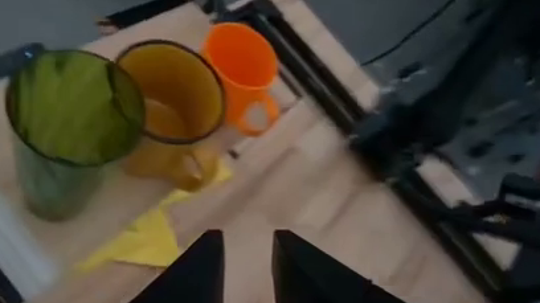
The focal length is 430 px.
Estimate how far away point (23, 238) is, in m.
0.380
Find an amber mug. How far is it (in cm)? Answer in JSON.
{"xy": [175, 155], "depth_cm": 39.3}
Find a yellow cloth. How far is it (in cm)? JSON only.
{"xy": [143, 246], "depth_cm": 54.6}
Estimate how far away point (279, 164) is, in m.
0.727
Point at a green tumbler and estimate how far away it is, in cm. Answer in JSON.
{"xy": [74, 101], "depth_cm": 35.1}
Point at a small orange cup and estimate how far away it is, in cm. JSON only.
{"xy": [240, 54], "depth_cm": 48.7}
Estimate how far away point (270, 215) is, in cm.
67.8
